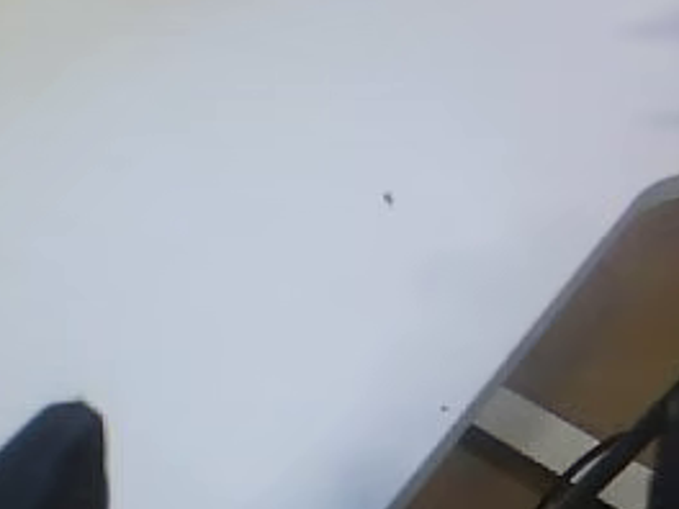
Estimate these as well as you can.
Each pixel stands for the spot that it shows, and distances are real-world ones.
What is the direct line distance between the spot at pixel <525, 222> and the spot at pixel <389, 194>? 0.061 m.
What's the straight distance from the spot at pixel <664, 312> over to the spot at pixel <366, 224>? 0.998 m.
Could you check which is nearer to the camera, the spot at pixel <160, 232> or the spot at pixel <569, 335>? The spot at pixel <160, 232>.
Compare the depth of the spot at pixel <525, 222> and the spot at pixel <664, 312>; which is closer to the camera? The spot at pixel <525, 222>.
Say whether the spot at pixel <366, 224> sits closer to the lens than the spot at pixel <500, 471> does. Yes or no? Yes.
In this picture, how far from the camera is the spot at pixel <389, 194>? 0.558 m.
I need the actual distance from the spot at pixel <569, 335> to the spot at pixel <500, 471>, not the on-screen one. 0.221 m.
